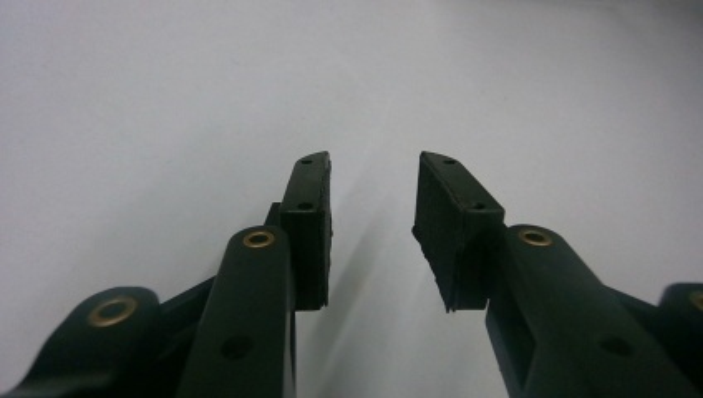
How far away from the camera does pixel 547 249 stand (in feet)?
0.237

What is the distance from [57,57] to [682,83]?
1.239 feet

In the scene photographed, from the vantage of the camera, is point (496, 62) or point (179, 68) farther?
point (496, 62)

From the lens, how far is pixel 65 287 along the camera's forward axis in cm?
11.4

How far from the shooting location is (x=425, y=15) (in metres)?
0.234

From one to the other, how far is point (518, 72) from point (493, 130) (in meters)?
0.060

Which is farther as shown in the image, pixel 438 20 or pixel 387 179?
pixel 438 20

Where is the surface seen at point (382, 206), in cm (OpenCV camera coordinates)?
(1.4, 0.3, 15.3)

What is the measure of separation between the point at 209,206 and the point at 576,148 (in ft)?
0.621

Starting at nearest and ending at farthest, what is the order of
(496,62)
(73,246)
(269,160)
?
(73,246), (269,160), (496,62)

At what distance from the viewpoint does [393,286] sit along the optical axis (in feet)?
0.444

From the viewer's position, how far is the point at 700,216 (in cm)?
18.6

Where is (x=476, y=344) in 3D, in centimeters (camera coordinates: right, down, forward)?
(4.6, 5.3, 13.0)

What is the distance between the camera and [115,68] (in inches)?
6.49

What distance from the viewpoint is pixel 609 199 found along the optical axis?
7.09 inches

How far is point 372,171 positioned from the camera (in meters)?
0.161

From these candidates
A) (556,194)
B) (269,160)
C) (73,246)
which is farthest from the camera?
(556,194)

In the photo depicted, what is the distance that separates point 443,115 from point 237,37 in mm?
117

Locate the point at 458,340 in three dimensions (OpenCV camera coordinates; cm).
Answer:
(3.9, 5.1, 12.9)

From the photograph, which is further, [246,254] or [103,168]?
[103,168]

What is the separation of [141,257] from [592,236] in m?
0.190

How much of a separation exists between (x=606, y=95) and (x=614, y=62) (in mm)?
43

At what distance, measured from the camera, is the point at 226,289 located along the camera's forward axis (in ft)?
0.199
